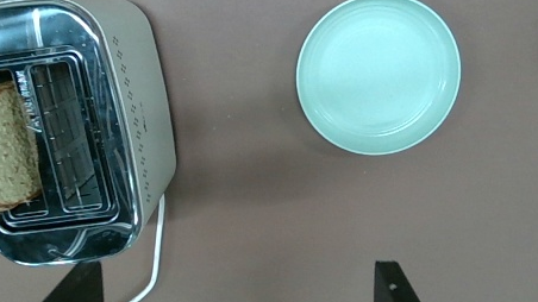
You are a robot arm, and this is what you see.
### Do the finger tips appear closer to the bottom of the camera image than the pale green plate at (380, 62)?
Yes.

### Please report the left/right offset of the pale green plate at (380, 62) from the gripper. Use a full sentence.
The lateral move that lines the hand up with the pale green plate is 5.8 in to the right.

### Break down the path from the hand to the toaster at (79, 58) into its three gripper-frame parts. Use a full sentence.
Getting the fingertips onto the toaster requires moving 6.1 in to the left, 2.9 in up and 9.5 in forward.

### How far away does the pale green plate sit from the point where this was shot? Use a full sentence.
From the lens, the pale green plate is about 22.5 in away.

